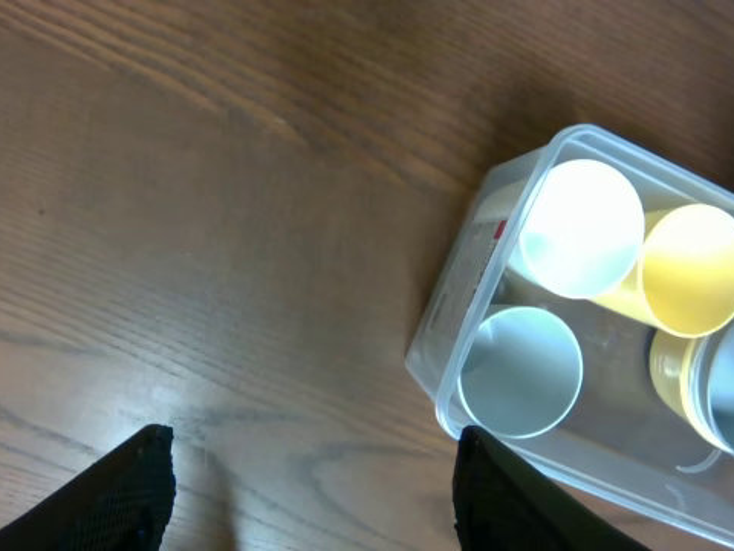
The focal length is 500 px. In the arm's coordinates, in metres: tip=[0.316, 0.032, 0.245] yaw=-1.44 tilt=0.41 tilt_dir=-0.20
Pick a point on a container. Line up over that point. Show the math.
Container: pixel (624, 450)
Where the gripper would land: (254, 298)
Error right in the image ≈ 0.297 m
Error up in the image ≈ -0.125 m
Image right, in the arm's axes = (cos(yaw), sin(yaw)) = (cos(-1.44), sin(-1.44)) = (0.130, -0.991)
Image up, in the arm's axes = (-sin(yaw), cos(yaw)) = (0.991, 0.130)
Move = error right × image right + error up × image up = 0.297 × (0.130, -0.991) + (-0.125) × (0.991, 0.130) = (-0.085, -0.311) m
Target = tip + move = (0.316, 0.032) + (-0.085, -0.311) = (0.231, -0.279) m
Distance to move = √((-0.085)² + (-0.311)²) = 0.322 m
Lined up before the move (within 0.02 m)? 0.322 ≥ 0.02, so no
